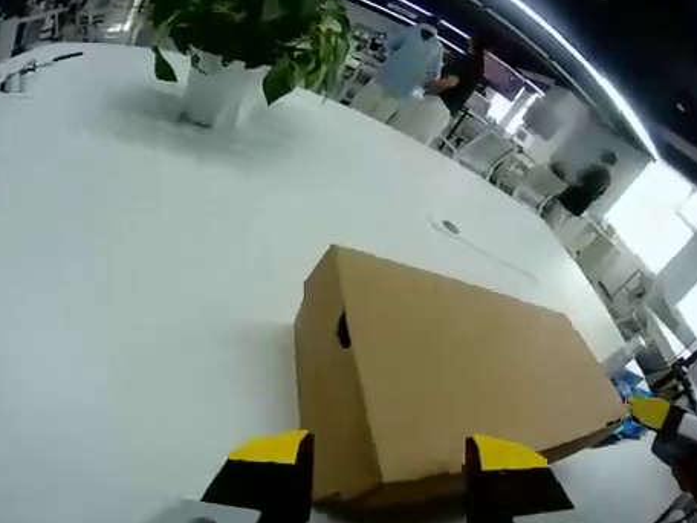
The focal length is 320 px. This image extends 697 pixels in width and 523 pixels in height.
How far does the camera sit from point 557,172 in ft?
9.128

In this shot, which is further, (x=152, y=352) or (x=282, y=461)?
(x=152, y=352)

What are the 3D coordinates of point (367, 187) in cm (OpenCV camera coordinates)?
(3.1, -12.9, 55.1)

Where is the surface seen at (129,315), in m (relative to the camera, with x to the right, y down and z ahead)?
(-0.171, 0.037, 0.205)

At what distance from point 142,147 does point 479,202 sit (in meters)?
0.780

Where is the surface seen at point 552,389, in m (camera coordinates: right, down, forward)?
(0.142, 0.089, 0.180)

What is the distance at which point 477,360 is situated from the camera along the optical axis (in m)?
0.174

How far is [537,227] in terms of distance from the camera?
98.9 cm

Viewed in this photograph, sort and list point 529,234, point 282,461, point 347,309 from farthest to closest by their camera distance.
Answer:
point 529,234 > point 347,309 > point 282,461

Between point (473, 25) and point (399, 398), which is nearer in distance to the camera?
point (399, 398)

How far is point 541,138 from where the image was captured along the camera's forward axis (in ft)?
10.037

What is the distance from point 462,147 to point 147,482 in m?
2.650

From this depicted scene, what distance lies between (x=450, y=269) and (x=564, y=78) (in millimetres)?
5866

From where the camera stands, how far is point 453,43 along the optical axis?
15.586 ft

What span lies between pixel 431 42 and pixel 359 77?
750 millimetres

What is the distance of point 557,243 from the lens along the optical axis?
3.252 feet

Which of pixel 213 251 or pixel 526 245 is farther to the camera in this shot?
pixel 526 245

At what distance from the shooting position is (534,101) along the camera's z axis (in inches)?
115.14

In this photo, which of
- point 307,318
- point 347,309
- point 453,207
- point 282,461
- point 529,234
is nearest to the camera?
point 282,461

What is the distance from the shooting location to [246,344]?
0.776 feet

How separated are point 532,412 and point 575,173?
354.6cm

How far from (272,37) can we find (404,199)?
0.368 meters

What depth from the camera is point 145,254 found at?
9.92 inches
